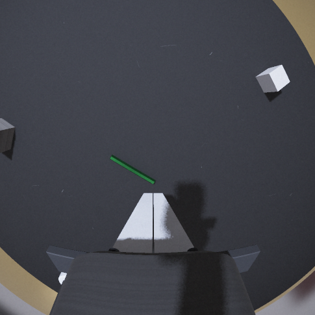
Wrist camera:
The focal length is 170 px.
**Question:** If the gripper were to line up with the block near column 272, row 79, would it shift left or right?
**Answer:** I'm going with right.

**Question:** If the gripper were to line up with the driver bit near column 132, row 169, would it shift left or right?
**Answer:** I'm going with left.

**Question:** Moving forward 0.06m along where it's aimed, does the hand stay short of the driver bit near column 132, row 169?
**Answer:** Yes.

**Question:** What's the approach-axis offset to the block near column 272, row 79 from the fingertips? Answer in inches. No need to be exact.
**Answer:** Close to 3in.

